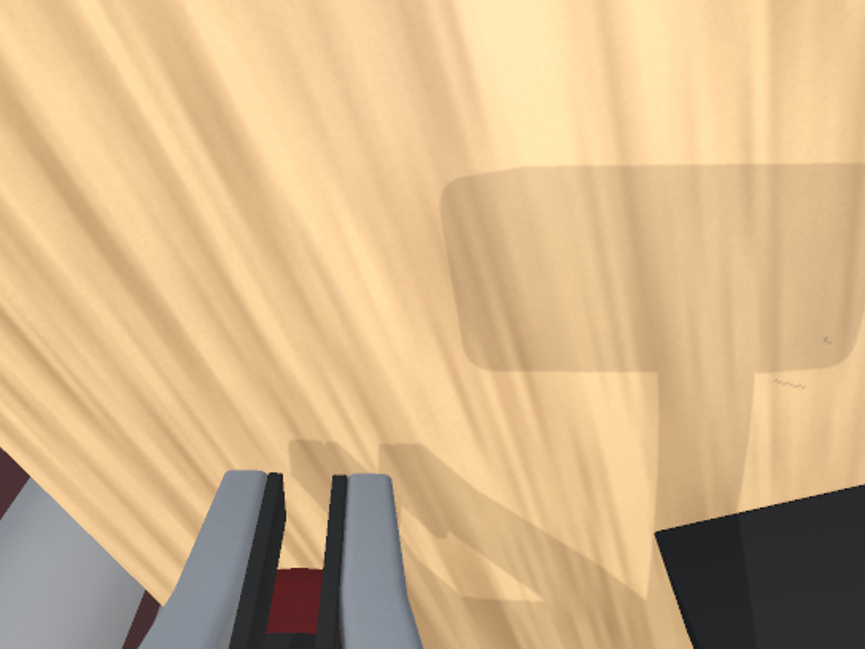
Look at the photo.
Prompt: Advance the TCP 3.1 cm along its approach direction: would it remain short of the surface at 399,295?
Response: no

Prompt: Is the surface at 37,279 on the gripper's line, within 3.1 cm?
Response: no

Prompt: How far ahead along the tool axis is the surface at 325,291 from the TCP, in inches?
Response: around 0.6 in

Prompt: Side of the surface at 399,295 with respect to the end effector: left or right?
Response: right

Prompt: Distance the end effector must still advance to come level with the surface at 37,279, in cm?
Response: around 1.7 cm

